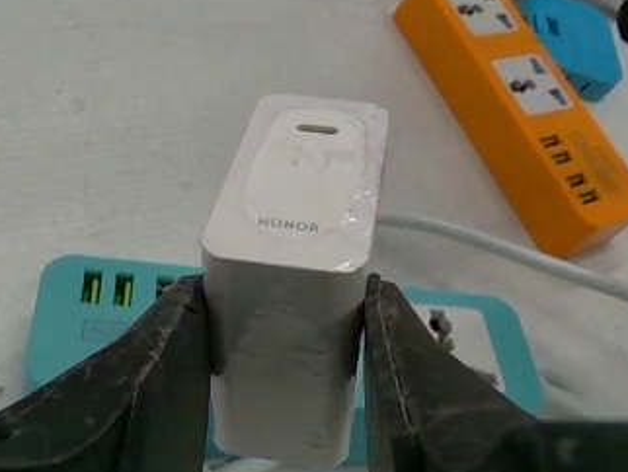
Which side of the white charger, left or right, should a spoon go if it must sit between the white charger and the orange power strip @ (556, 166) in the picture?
Right.
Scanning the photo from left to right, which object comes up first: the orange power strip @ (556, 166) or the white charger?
The white charger.
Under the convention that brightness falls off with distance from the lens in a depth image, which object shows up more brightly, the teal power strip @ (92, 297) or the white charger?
The white charger.
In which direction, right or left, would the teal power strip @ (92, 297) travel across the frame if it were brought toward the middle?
Right.
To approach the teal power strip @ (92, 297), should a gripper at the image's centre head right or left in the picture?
Left.
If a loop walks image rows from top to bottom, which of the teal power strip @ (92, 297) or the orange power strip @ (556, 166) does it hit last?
The teal power strip.
